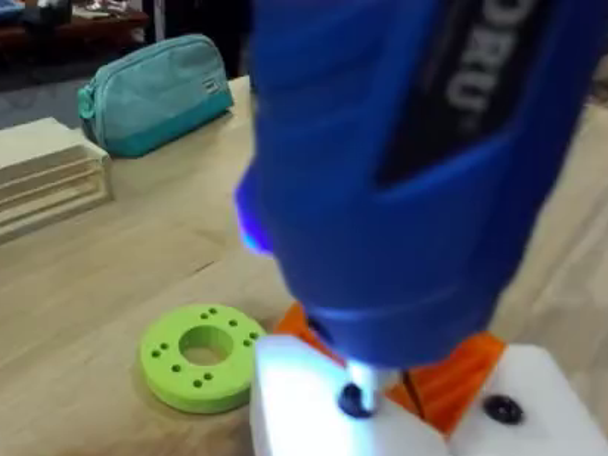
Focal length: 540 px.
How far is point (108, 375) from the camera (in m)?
0.367
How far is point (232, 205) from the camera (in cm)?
55.2
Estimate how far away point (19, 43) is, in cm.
134.0
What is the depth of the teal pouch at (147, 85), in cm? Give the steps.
Real size ≈ 10.4 cm
Edges: (132, 54), (174, 138)
Size in the image = sqrt((174 - 132)^2 + (138 - 54)^2) = 94 px
Distance = focal length * real size / size in the image = 540 * 10.4 / 94 = 59.7 cm
